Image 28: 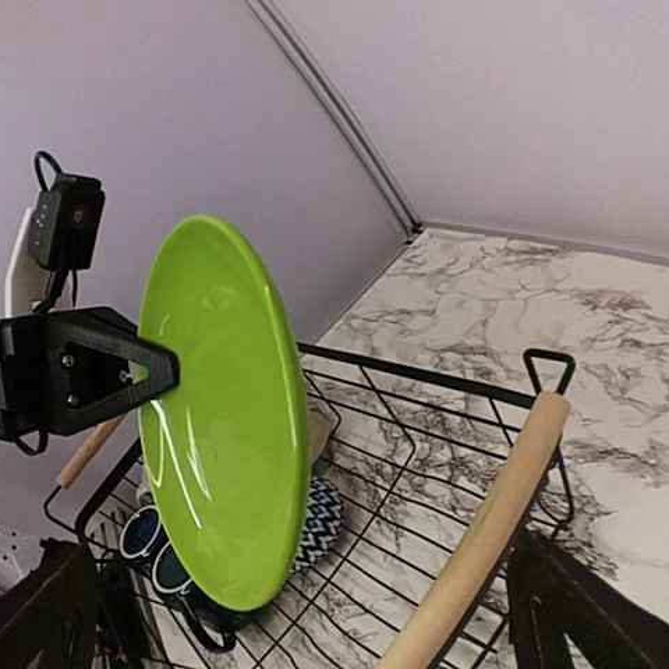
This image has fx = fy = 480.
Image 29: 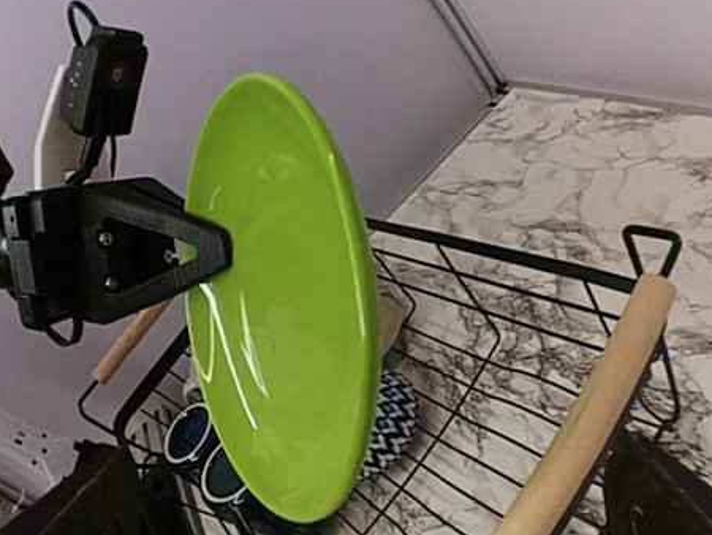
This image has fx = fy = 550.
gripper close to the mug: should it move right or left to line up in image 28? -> Left
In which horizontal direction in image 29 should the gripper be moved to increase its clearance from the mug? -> Right
